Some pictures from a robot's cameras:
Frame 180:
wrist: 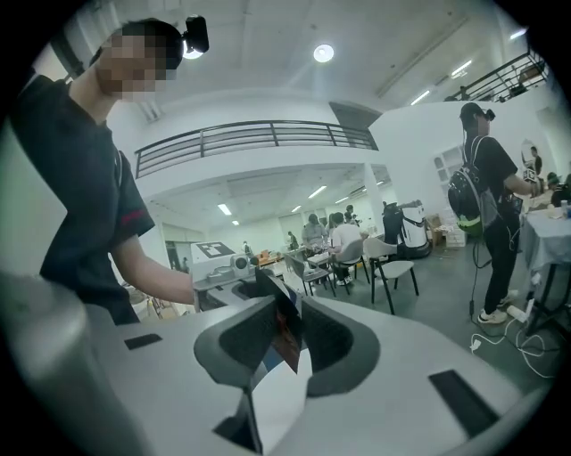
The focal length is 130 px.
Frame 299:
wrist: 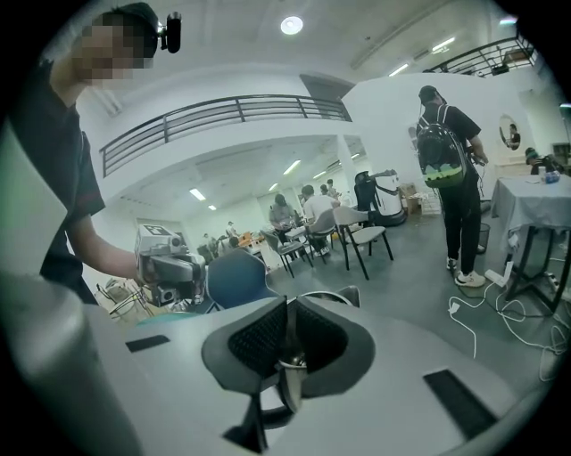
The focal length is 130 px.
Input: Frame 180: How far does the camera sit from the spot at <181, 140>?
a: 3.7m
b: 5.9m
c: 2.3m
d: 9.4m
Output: c
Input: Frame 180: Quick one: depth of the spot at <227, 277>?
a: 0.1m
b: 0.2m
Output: b
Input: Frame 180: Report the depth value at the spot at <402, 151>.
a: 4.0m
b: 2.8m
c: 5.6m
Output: b
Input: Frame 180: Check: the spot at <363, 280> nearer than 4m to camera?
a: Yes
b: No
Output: a
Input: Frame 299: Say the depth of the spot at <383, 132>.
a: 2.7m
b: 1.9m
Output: a
